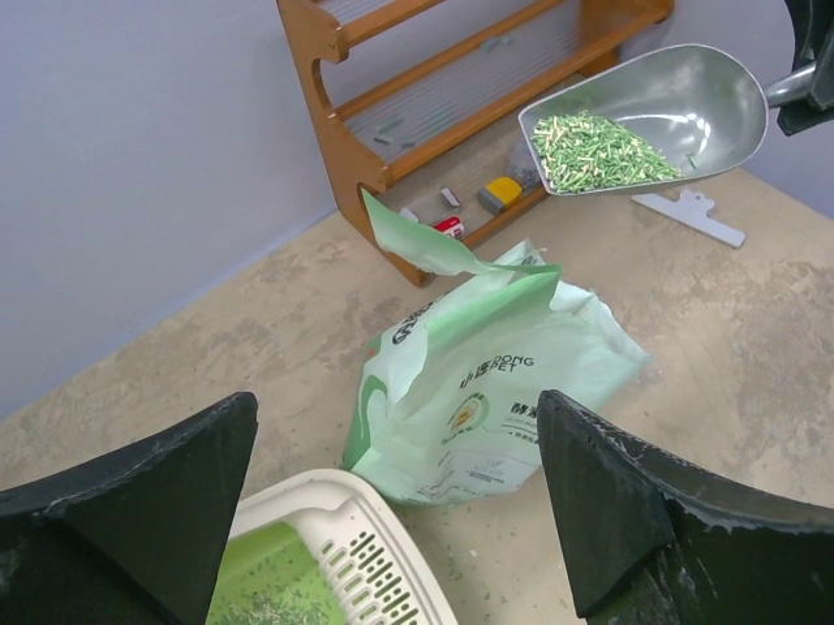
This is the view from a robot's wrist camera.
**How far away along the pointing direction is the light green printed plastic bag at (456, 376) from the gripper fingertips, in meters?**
around 0.112 m

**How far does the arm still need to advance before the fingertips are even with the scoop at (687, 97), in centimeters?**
around 21.8 cm

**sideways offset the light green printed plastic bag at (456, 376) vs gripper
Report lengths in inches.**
1.2 in right

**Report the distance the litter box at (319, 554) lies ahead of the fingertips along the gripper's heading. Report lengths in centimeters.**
around 5.9 cm

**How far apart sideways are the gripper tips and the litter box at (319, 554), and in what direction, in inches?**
3.1 in left

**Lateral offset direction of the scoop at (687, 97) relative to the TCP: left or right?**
right

